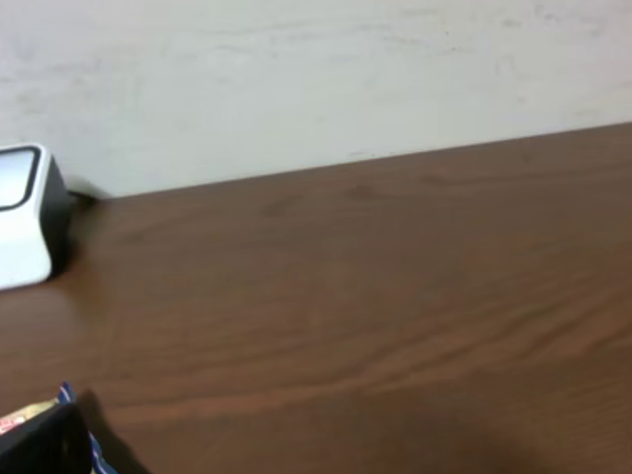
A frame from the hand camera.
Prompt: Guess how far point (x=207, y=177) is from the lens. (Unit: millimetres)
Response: 612 millimetres

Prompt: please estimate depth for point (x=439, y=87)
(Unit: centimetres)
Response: 58.4 centimetres

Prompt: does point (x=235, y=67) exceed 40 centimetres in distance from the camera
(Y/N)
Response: Y

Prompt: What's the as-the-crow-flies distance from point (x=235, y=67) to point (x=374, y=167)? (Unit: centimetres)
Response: 17.7 centimetres

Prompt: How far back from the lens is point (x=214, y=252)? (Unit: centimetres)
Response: 48.2 centimetres

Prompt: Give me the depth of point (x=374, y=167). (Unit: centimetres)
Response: 59.5 centimetres

